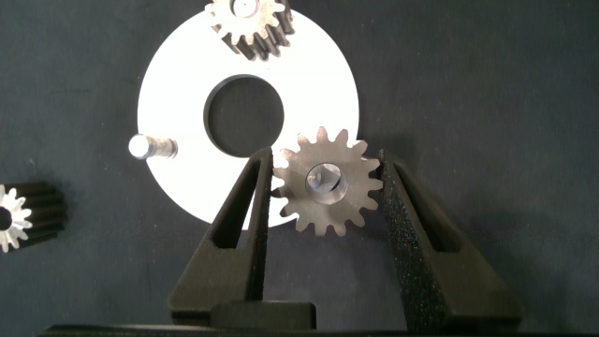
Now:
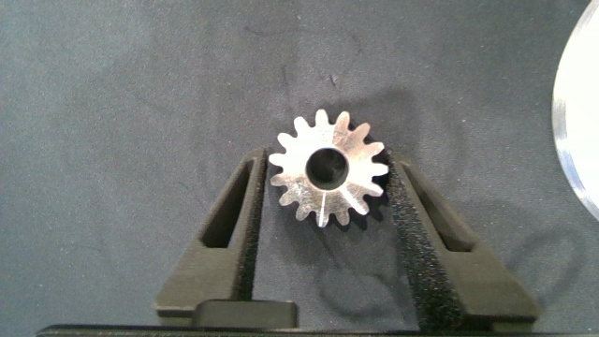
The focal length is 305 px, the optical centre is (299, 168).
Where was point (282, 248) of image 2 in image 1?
[25, 272]
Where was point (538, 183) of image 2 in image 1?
[157, 195]
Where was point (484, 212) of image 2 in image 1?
[132, 221]
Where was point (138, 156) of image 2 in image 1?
out of view
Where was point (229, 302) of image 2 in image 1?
on the gripper
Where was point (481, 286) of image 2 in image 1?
on the gripper
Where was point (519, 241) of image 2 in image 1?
[158, 235]
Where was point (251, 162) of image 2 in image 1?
on the gripper
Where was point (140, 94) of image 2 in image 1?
out of view
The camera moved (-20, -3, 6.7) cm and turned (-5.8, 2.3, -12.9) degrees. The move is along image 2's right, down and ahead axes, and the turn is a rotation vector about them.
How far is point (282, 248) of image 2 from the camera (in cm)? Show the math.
Match in image 1: (25, 272)
Lens distortion: small
Without the rotation = (25, 272) rotated by (5.8, -2.3, 12.9) degrees = (-6, 177)
Disparity in x = -6 - 282 = -288 px
Pixels from centre = -6 - 299 = -305 px
Depth = (focal length × move right - pixels from centre × move ahead) / disparity = (305 × (-20) - (-305) × 6.7) / (-288) = (-6100 - (-2043.5)) / (-288) = -4056.5 / (-288) = 14.1 cm
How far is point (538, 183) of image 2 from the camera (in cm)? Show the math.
Match in image 1: (157, 195)
Lens distortion: small
Without the rotation = (157, 195) rotated by (5.8, -2.3, 12.9) degrees = (143, 130)
Disparity in x = 143 - 538 = -395 px
Pixels from centre = 143 - 299 = -156 px
Depth = (focal length × move right - pixels from centre × move ahead) / disparity = (305 × (-20) - (-156) × 6.7) / (-395) = (-6100 - (-1045.2)) / (-395) = -5054.8 / (-395) = 12.8 cm
